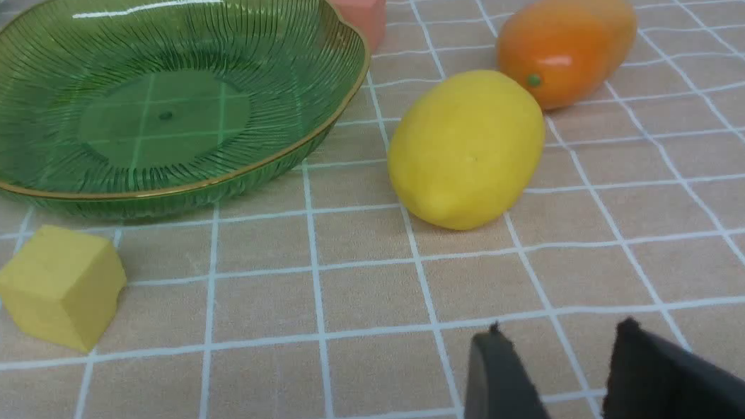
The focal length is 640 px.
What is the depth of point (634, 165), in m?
0.33
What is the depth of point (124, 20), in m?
0.45
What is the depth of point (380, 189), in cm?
33.2
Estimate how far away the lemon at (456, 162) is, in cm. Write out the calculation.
Physical size ≈ 7.5 cm
Edge pixels: (417, 217), (515, 81)
Size in the image = √((515 - 417)² + (217 - 81)²) = 168 px
Distance = focal length · physical size / size in the image = 640 · 7.5 / 168 = 28.6 cm
